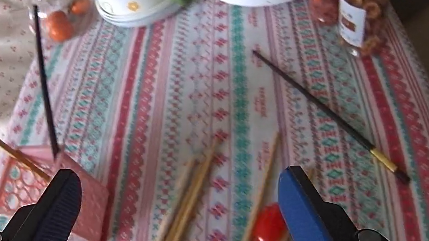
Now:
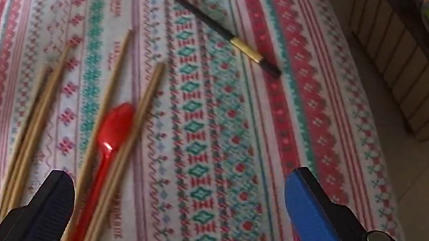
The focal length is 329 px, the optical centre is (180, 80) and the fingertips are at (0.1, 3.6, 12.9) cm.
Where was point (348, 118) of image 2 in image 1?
out of view
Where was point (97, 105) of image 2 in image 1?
[249, 202]
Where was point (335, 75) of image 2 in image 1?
out of view
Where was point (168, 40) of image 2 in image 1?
[315, 146]
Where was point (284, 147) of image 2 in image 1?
out of view
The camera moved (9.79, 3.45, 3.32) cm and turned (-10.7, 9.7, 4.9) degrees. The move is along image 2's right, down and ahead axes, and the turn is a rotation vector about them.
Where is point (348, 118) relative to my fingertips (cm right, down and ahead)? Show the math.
In image 1: out of view, so can't triangulate
Depth ~ 23.2 cm
Right of the camera ~ 13.1 cm
Down from the camera ~ 3.0 cm
From the fingertips = (right, down, depth) - fingertips = (13.1, 3.0, 23.2) - (0.1, 3.6, 12.9) = (13.0, -0.6, 10.3) cm
If I closed now, would that point be between the fingertips? no
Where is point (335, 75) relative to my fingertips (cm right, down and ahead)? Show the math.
In image 1: out of view, so can't triangulate
Depth ~ 25.0 cm
Right of the camera ~ 12.7 cm
Down from the camera ~ -0.4 cm
From the fingertips = (right, down, depth) - fingertips = (12.7, -0.4, 25.0) - (0.1, 3.6, 12.9) = (12.6, -4.0, 12.1) cm
If I closed now, would that point be between the fingertips? no
